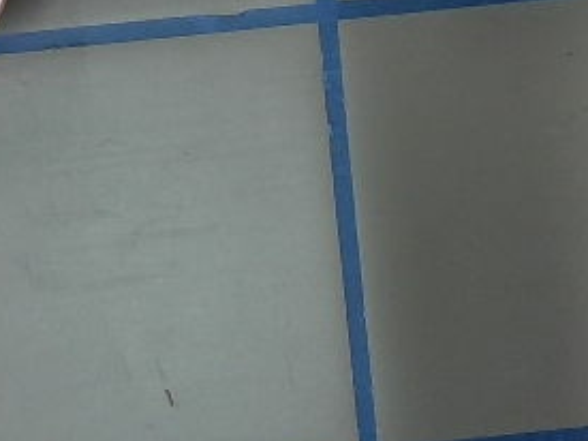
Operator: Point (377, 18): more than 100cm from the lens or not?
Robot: no
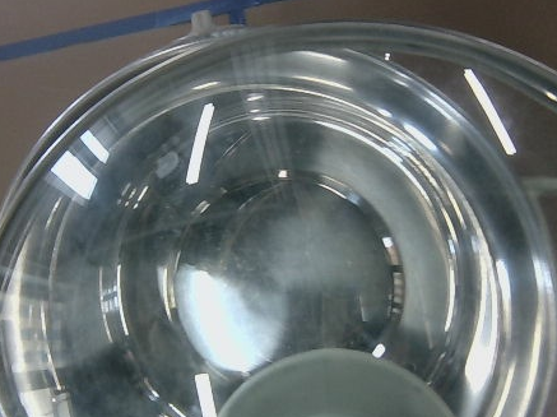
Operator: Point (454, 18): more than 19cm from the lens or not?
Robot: yes
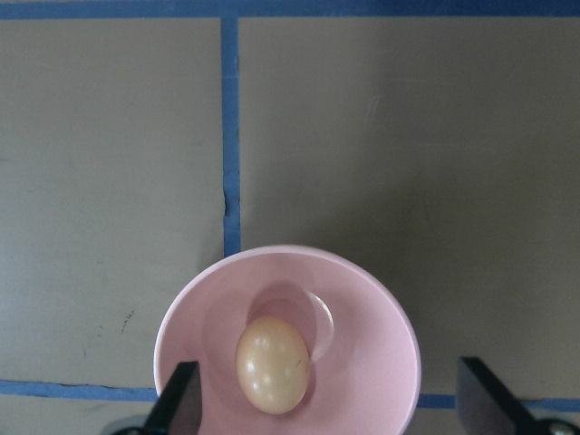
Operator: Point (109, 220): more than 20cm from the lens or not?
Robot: yes
